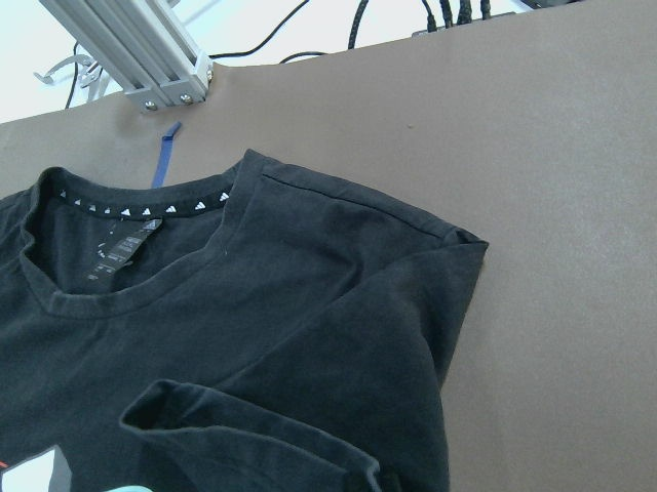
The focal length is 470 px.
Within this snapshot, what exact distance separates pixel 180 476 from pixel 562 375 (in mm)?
186

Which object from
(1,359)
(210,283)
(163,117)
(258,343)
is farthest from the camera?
(163,117)

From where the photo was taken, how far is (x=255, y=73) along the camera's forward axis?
36.3cm

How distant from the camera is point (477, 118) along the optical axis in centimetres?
27.9

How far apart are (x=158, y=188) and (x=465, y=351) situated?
0.230m

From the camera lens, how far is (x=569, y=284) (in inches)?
8.68

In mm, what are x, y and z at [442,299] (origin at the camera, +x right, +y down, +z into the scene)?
(53, 26, 224)

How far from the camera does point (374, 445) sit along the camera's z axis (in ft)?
0.662

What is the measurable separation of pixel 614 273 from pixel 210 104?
28.9cm

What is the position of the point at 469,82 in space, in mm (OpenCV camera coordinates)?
(86, -100, 293)

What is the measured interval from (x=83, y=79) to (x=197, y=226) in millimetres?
440

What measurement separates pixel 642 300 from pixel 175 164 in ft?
0.985

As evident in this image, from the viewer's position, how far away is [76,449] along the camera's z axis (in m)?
0.261

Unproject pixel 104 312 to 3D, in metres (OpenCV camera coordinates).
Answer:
(-0.141, 0.042, 0.297)

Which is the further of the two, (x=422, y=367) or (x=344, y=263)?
(x=344, y=263)

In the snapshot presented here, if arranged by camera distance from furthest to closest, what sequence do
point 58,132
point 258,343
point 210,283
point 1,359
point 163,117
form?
1. point 58,132
2. point 163,117
3. point 1,359
4. point 210,283
5. point 258,343

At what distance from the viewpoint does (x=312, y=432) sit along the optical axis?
20.5cm

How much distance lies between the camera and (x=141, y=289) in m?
0.294

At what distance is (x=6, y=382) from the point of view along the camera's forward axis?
0.992 ft

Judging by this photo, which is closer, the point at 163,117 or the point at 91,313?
the point at 91,313

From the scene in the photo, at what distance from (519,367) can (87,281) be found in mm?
272

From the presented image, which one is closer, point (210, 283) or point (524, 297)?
point (524, 297)

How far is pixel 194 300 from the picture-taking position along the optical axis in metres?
0.282
